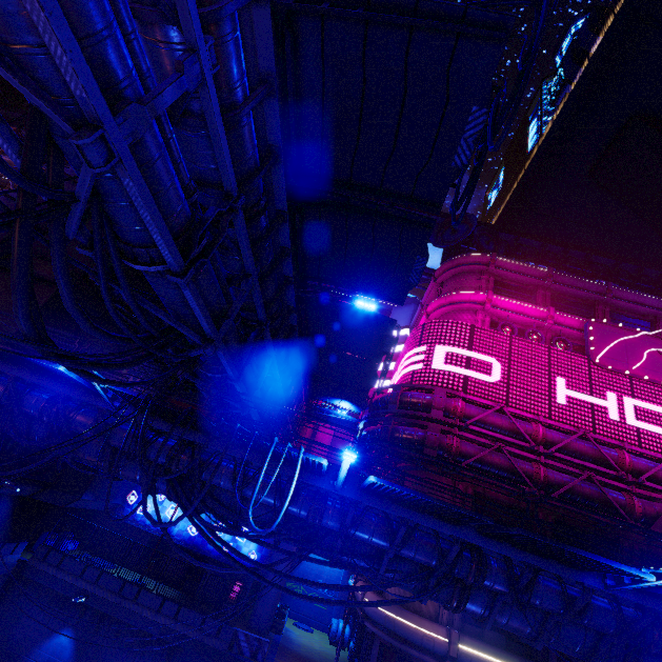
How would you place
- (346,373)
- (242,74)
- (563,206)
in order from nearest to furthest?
(242,74), (346,373), (563,206)

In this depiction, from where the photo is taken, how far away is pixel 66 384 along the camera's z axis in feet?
36.3

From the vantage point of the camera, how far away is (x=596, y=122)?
46.5m

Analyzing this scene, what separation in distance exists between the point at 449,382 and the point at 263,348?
14861 millimetres

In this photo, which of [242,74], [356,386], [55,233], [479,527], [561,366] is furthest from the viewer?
[561,366]

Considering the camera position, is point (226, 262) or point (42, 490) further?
point (42, 490)

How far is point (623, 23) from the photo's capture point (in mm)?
42288

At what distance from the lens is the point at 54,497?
2099 centimetres

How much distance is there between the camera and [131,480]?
474 inches

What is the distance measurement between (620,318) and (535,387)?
13558 mm

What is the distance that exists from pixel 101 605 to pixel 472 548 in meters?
20.4

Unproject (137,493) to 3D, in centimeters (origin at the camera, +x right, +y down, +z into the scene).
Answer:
(-1552, 1298, 2685)

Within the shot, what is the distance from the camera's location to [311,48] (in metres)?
6.90

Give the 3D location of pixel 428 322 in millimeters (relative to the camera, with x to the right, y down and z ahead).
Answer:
(8016, -693, 27636)

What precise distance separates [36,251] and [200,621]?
22473mm

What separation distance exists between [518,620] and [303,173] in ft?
48.1

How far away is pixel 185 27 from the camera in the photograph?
4740 millimetres

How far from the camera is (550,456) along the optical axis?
21782mm

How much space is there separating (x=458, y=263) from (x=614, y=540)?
75.9ft

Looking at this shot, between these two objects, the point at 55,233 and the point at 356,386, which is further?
the point at 356,386

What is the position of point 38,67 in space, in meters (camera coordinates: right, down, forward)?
(-3.21, -2.89, 3.70)

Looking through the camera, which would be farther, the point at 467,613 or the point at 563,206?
the point at 563,206

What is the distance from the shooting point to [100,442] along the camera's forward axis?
443 inches
